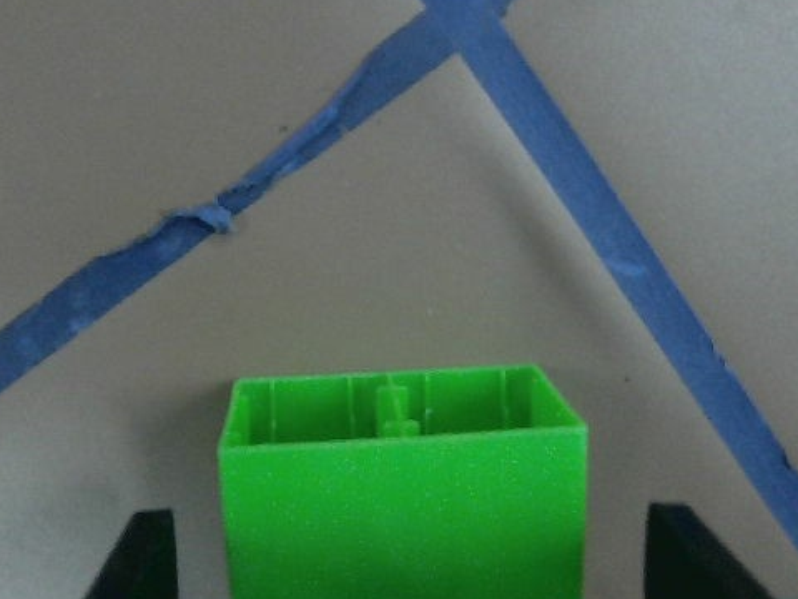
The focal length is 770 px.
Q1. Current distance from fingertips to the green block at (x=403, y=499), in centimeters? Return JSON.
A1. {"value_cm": 3.3}

